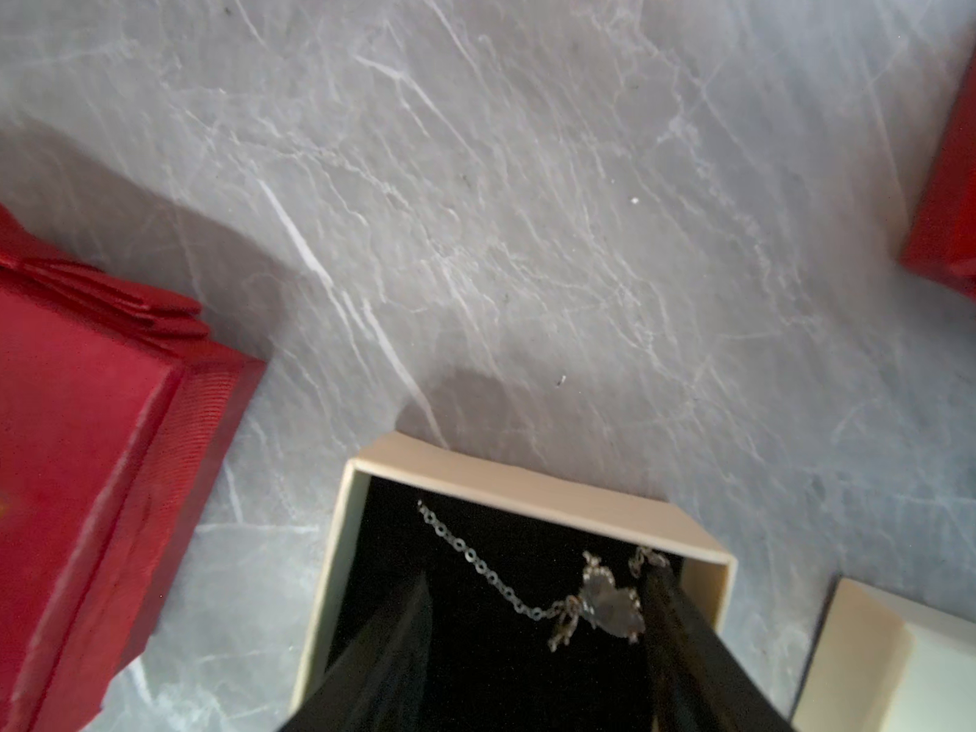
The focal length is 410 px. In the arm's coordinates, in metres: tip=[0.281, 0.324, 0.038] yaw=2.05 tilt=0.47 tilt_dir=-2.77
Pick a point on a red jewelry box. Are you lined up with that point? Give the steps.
Red jewelry box: at (104, 392)
Spot straight below the gripper: (535, 544)
Error right in the image: about -0.083 m
Error up in the image: about 0.044 m
Image right, in the arm's axes = (cos(yaw), sin(yaw)) = (cos(2.05), sin(2.05)) = (-0.461, 0.887)
Image up, in the arm's axes = (-sin(yaw), cos(yaw)) = (-0.887, -0.461)
Move = error right * image right + error up * image up = -0.083 * (-0.461, 0.887) + 0.044 * (-0.887, -0.461) = (-0.001, -0.094) m
Goal = tip + move = (0.281, 0.324) + (-0.001, -0.094) = (0.280, 0.230) m
Length of the move = sqrt((-0.001)^2 + (-0.094)^2) = 0.094 m
Lined up (within 0.02 m)? 0.094 >= 0.02, so no
